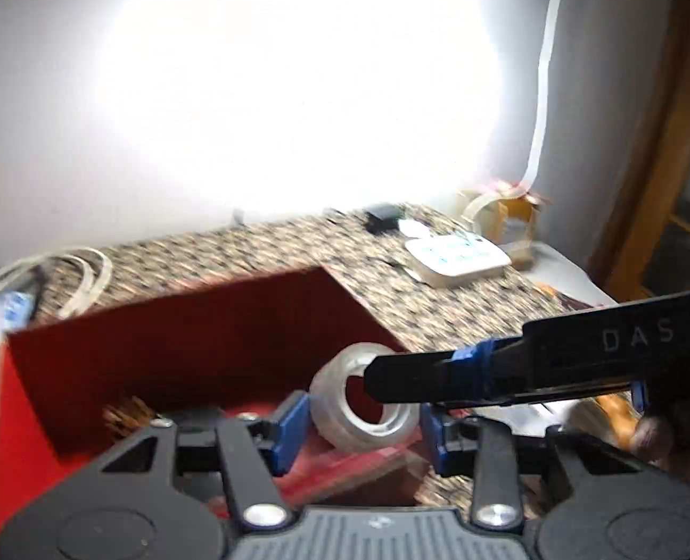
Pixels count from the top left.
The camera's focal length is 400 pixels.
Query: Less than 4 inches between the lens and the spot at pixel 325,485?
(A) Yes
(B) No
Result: (B)
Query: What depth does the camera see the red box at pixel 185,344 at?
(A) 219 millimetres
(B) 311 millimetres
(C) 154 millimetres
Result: (B)
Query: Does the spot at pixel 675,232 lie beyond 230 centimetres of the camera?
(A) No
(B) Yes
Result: (A)
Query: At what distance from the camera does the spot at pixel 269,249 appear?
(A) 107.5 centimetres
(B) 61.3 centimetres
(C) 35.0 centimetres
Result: (B)
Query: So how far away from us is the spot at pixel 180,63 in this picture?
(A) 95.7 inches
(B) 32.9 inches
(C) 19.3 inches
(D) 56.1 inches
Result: (C)
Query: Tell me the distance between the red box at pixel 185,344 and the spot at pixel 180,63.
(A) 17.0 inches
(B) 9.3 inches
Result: (A)
